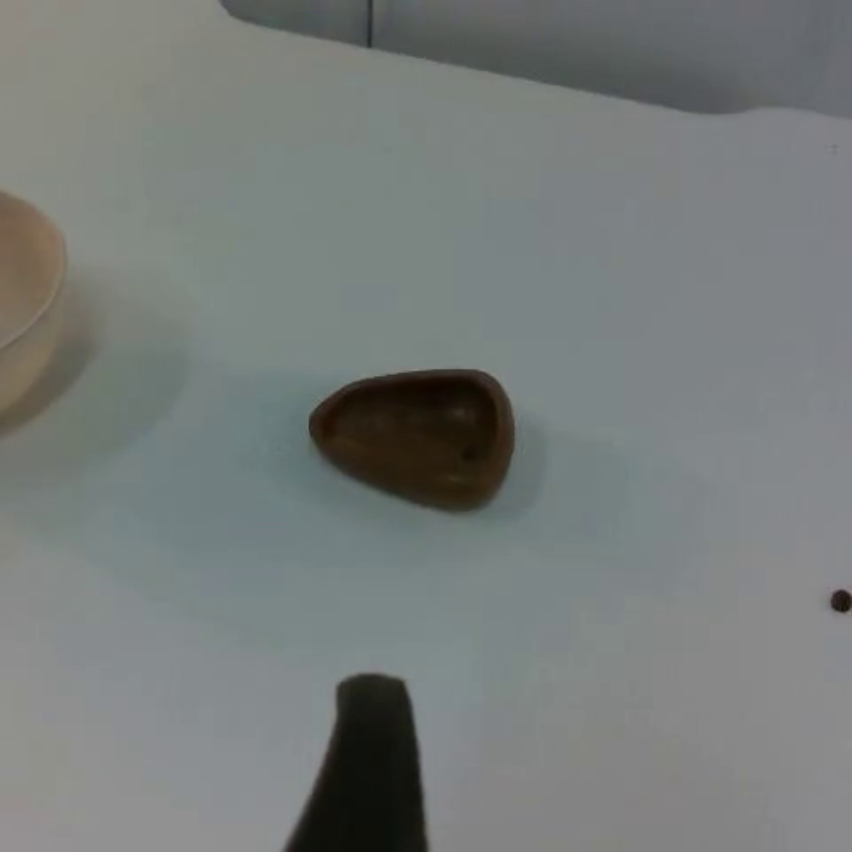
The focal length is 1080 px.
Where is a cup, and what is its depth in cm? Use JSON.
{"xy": [414, 437], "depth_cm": 51.4}
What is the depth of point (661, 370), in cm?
54.4
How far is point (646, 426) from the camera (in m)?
0.519
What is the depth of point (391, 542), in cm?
47.9
